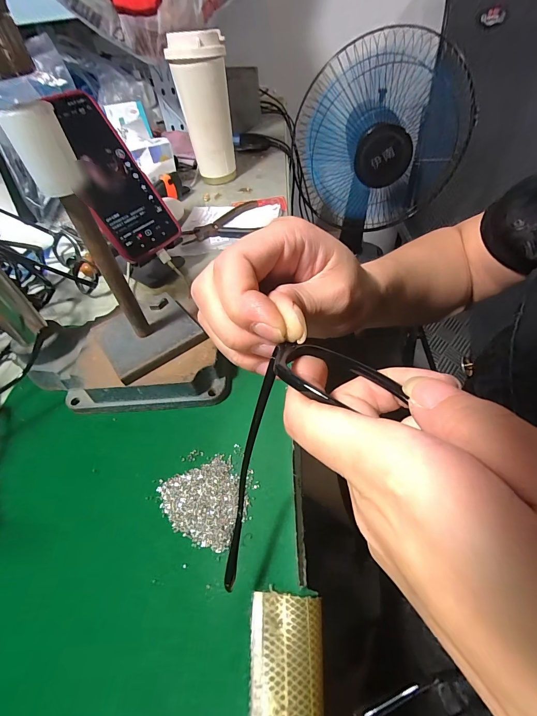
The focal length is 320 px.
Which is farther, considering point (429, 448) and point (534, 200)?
point (534, 200)

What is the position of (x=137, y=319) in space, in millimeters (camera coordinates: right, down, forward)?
(-112, -33, 276)

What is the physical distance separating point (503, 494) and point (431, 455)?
1.6 cm

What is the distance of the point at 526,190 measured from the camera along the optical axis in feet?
0.800

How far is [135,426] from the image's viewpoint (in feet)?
0.915

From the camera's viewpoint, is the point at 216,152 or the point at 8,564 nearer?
the point at 8,564

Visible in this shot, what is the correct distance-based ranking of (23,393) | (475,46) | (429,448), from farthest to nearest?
(475,46) → (23,393) → (429,448)

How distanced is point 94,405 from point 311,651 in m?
0.242

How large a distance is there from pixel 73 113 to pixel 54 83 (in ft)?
1.402

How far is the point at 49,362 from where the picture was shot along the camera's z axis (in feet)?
0.969

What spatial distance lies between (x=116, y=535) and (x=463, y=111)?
31.13 inches

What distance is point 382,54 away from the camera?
1.807ft

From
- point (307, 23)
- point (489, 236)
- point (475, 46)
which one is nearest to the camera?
point (489, 236)

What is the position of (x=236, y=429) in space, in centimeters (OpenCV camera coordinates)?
(-2.7, 5.9, 26.5)

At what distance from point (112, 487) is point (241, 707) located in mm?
156

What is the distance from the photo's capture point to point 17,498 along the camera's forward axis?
24.7 centimetres

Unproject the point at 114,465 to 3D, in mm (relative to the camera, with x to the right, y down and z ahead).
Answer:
(-124, 86, 257)

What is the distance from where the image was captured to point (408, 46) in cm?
53.4

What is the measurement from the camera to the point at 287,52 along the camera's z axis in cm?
99.7

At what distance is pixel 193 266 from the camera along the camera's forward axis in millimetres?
427

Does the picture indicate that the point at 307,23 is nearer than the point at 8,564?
No

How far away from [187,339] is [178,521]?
144 millimetres

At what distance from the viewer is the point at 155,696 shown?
17.5cm
